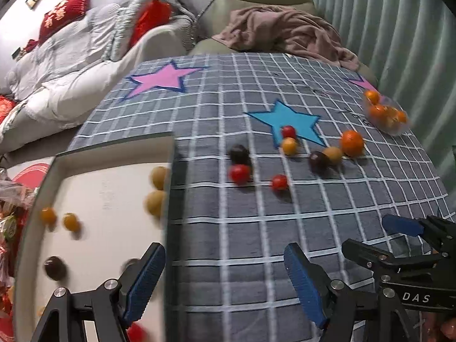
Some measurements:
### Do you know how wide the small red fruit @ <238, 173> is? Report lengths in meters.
approx. 0.023 meters

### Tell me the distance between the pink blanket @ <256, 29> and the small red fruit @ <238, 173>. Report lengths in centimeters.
approx. 84.7 centimeters

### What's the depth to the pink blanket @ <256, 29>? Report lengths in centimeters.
approx. 63.3 centimeters

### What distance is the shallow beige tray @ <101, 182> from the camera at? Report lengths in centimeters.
approx. 21.9 centimeters

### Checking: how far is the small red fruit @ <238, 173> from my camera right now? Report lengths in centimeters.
approx. 20.4 centimeters

